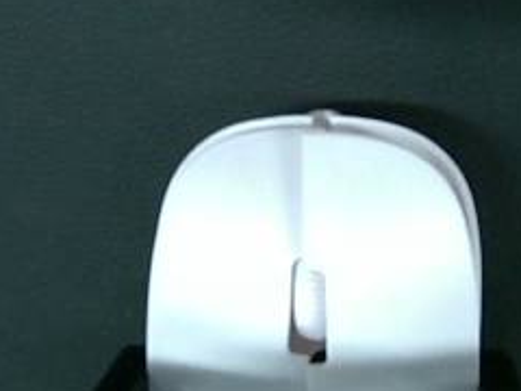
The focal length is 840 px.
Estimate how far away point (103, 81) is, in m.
0.160
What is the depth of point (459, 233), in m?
0.136
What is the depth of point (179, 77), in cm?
15.8
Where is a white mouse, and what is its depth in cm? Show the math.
Pixel: (313, 281)
Edge pixels: (148, 361), (478, 361)
Apparent span = 478 − 148 = 330 px
Real span ≈ 5.6 cm
Distance = focal length × real span / apparent span = 840 × 5.6 / 330 = 14.3 cm
